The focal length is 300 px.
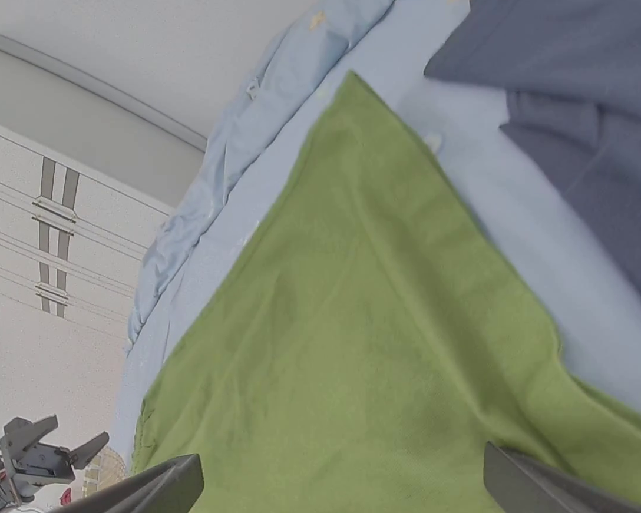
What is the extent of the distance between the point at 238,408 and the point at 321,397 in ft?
0.259

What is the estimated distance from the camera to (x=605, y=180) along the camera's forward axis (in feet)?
0.252

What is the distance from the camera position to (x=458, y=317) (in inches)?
3.90

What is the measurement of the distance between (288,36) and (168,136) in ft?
4.055

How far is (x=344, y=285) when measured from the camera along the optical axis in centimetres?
16.2

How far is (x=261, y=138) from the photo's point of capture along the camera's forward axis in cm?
49.8

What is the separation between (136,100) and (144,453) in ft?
5.379

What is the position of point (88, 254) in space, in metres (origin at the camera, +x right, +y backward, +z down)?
(-1.239, -1.426, -0.049)

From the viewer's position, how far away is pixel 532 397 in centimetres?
6.8

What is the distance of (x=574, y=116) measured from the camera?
9.4cm

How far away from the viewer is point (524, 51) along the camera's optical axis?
125 millimetres

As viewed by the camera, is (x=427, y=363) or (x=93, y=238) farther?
(x=93, y=238)

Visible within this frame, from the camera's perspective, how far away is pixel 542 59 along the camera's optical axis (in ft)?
0.371

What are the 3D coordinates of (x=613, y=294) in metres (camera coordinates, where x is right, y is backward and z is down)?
(0.085, -0.067, 0.007)

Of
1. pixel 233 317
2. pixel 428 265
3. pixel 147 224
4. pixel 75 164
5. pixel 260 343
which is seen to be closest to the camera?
pixel 428 265

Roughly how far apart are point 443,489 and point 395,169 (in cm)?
14.5

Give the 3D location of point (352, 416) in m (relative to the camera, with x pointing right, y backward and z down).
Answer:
(0.013, -0.115, 0.066)

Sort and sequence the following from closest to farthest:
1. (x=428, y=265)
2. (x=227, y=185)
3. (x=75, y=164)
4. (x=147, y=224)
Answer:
(x=428, y=265) < (x=227, y=185) < (x=75, y=164) < (x=147, y=224)

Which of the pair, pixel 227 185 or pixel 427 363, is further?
pixel 227 185

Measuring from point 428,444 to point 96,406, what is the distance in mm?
2794

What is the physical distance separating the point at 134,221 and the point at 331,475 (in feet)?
4.932

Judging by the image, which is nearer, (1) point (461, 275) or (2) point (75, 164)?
(1) point (461, 275)

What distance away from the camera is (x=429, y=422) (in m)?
0.090
